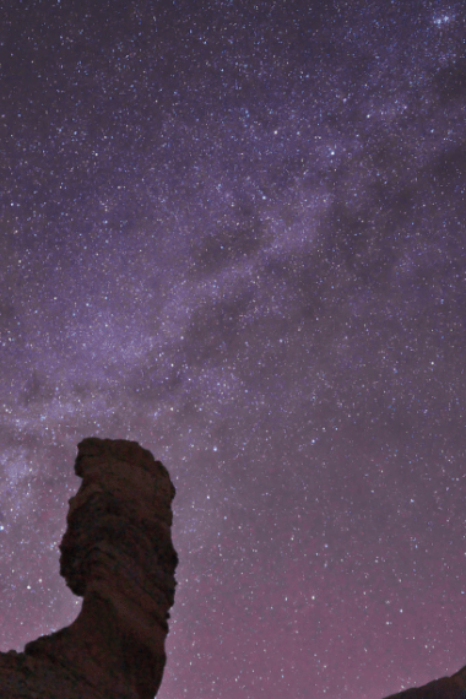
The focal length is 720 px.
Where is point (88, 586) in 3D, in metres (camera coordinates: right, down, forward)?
(-4.62, 7.72, 22.48)

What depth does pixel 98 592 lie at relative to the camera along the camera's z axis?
2233 centimetres

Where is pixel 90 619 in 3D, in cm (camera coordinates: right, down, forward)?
(-447, 855, 2176)

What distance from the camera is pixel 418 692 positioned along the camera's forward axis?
6069 centimetres

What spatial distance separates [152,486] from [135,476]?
0.83m

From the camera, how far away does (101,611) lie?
21995mm

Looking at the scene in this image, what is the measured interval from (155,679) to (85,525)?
5886mm

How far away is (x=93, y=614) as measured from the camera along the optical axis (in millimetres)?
21895

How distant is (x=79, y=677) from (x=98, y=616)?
2473 millimetres

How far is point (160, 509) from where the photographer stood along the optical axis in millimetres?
27102

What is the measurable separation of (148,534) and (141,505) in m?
1.15

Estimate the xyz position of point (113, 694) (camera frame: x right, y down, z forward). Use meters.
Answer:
(-3.47, 10.06, 19.84)

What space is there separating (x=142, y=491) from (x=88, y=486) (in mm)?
2036

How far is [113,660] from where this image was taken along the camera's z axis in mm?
21145

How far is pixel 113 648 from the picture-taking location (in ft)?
70.2

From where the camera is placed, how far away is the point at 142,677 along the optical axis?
21.6m

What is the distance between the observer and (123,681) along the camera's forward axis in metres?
20.8
